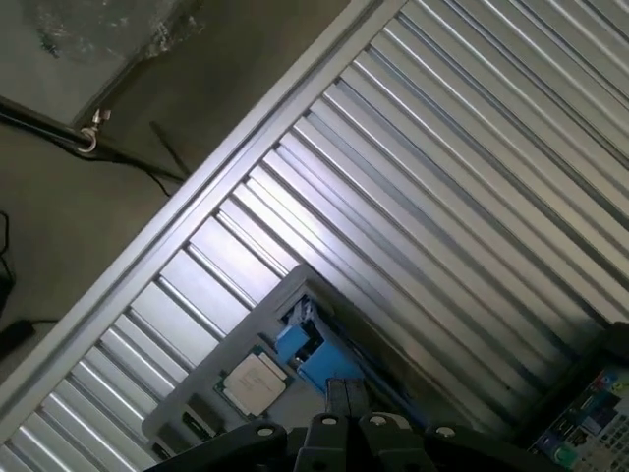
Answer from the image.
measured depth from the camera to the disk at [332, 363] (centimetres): 18.1
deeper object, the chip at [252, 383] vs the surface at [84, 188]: surface at [84, 188]
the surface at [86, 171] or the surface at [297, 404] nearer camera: surface at [297, 404]
